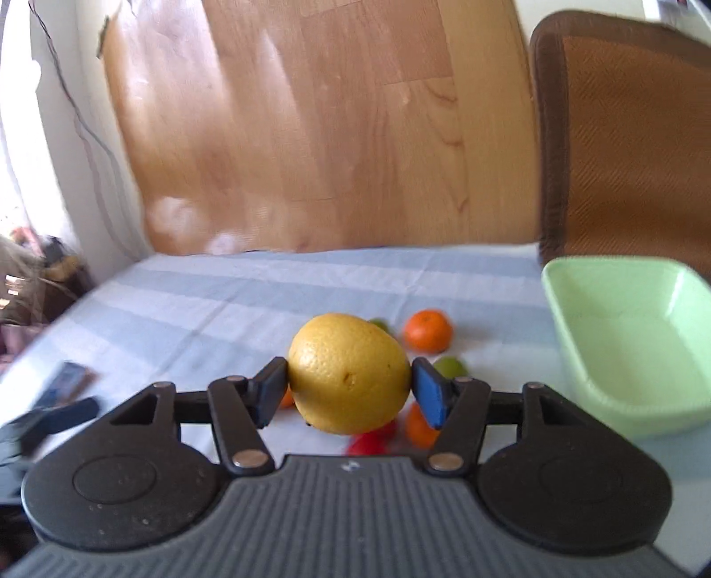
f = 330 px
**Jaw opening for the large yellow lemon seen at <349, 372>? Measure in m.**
0.047

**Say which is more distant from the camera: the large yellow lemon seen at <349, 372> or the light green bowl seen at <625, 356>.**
light green bowl

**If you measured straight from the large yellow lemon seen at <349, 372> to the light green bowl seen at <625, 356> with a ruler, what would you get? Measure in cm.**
24.2

